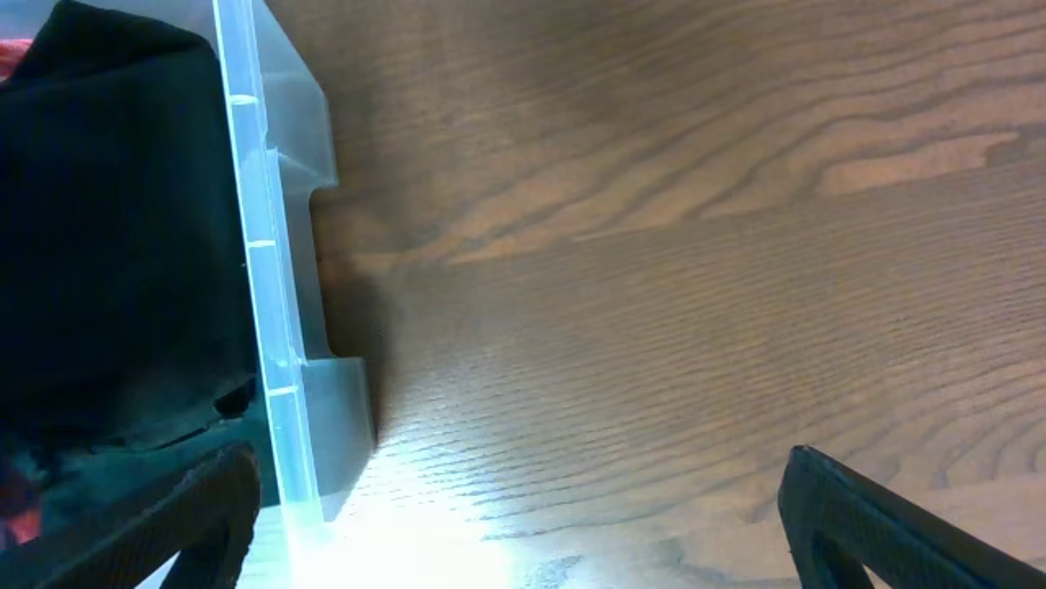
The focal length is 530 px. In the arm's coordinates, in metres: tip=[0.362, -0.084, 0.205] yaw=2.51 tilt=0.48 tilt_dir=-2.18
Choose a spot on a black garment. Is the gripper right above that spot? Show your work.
Black garment: pixel (128, 326)
Going straight down, the gripper lands at: (522, 372)
Offset right in the image ≈ -0.182 m
Offset up in the image ≈ 0.027 m
Image right, in the arm's axes = (cos(yaw), sin(yaw)) = (cos(2.51), sin(2.51)) = (-0.807, 0.590)
Image up, in the arm's axes = (-sin(yaw), cos(yaw)) = (-0.590, -0.807)
Move = offset right × image right + offset up × image up = -0.182 × (-0.807, 0.590) + 0.027 × (-0.590, -0.807) = (0.131, -0.129) m
Target = tip + move = (0.362, -0.084) + (0.131, -0.129) = (0.493, -0.213) m
Distance to move = √(0.131² + (-0.129)²) = 0.184 m
Lined up (within 0.02 m)? 0.184 ≥ 0.02, so no
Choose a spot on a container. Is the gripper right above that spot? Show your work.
Container: pixel (281, 154)
Going straight down, the gripper lands at: (522, 372)
Offset right in the image ≈ -0.095 m
Offset up in the image ≈ 0.094 m
Image right, in the arm's axes = (cos(yaw), sin(yaw)) = (cos(2.51), sin(2.51)) = (-0.807, 0.590)
Image up, in the arm's axes = (-sin(yaw), cos(yaw)) = (-0.590, -0.807)
Move = offset right × image right + offset up × image up = -0.095 × (-0.807, 0.590) + 0.094 × (-0.590, -0.807) = (0.021, -0.132) m
Target = tip + move = (0.362, -0.084) + (0.021, -0.132) = (0.383, -0.216) m
Distance to move = √(0.021² + (-0.132)²) = 0.134 m
Lined up (within 0.02 m)? 0.134 ≥ 0.02, so no
